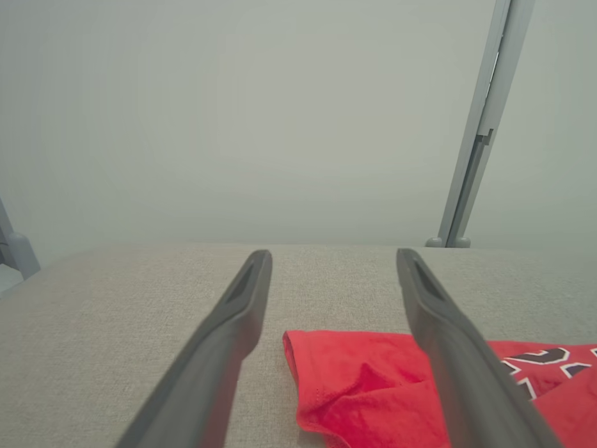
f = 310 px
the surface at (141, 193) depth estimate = 70.1 cm
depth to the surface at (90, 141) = 65.3 cm
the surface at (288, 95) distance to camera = 61.2 cm
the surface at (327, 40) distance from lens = 56.9 cm
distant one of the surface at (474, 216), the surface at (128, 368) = the surface at (474, 216)
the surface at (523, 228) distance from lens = 72.9 cm
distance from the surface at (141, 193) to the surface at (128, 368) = 51.3 cm
